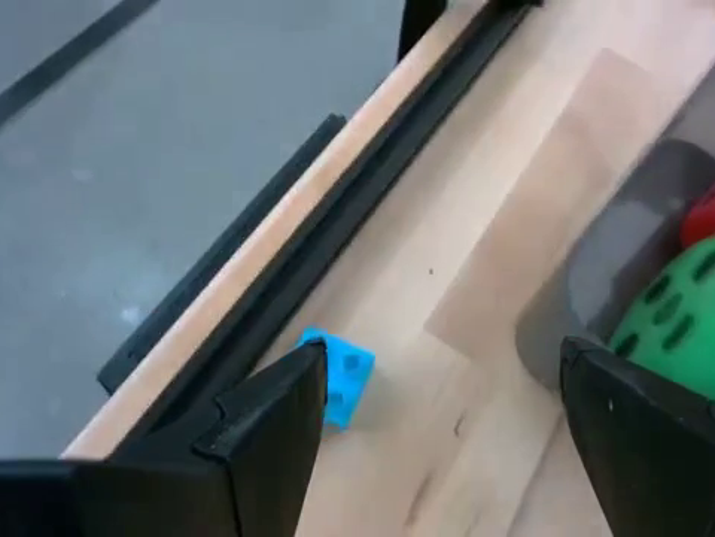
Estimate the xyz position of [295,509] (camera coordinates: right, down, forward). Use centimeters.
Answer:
(-1.1, 4.3, 8.6)

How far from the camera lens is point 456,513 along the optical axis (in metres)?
0.196

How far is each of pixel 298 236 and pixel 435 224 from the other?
69 mm

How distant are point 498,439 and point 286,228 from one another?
0.441ft

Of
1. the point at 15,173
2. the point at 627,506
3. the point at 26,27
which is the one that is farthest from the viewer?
the point at 26,27

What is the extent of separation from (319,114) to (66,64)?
0.720 m

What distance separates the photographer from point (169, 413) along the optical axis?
0.641 ft

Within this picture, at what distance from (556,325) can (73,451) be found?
213 mm

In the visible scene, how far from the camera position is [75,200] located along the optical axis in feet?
4.192

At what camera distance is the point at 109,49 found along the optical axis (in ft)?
4.772

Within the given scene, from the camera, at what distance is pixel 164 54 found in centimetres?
145.0

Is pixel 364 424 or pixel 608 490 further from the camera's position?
pixel 364 424

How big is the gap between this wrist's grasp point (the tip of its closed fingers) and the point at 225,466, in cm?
6.0

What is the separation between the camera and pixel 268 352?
0.724ft

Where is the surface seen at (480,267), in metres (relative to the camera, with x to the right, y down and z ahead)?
(0.061, 0.000, 0.235)

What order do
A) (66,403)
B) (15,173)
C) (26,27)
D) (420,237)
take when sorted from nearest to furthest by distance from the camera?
(420,237) < (66,403) < (15,173) < (26,27)

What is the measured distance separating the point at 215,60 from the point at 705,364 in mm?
1536

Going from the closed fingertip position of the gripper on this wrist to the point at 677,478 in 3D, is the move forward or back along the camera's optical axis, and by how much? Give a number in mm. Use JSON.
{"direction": "back", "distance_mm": 44}

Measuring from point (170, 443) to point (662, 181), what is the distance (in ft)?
0.911

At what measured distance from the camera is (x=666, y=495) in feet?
0.216

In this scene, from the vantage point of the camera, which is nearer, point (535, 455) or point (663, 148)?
point (535, 455)

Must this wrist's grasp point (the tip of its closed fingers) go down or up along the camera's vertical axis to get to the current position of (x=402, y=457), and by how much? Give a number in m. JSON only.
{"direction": "down", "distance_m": 0.060}

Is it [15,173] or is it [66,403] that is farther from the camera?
[15,173]

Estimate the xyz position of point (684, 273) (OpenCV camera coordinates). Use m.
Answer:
(0.130, 0.002, 0.179)

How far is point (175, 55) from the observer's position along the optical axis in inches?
57.02

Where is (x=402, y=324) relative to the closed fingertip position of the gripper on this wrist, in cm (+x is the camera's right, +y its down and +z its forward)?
(0.1, 0.6, 11.7)

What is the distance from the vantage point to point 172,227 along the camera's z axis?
4.125ft
